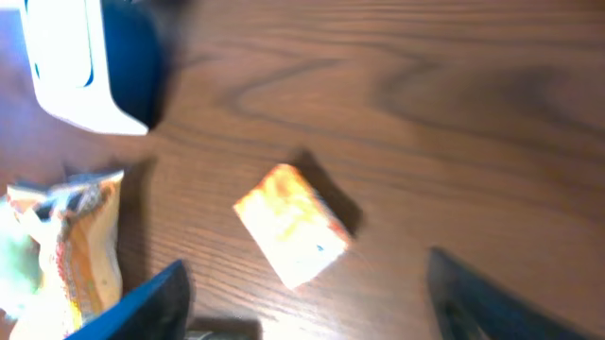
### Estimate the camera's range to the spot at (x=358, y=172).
23.0 centimetres

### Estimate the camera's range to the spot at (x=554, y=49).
19.9 centimetres

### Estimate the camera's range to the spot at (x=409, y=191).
21.7 centimetres

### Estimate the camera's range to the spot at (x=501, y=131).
20.3 centimetres

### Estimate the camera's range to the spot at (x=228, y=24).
28.8 centimetres

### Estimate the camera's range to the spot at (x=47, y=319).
25.5 centimetres

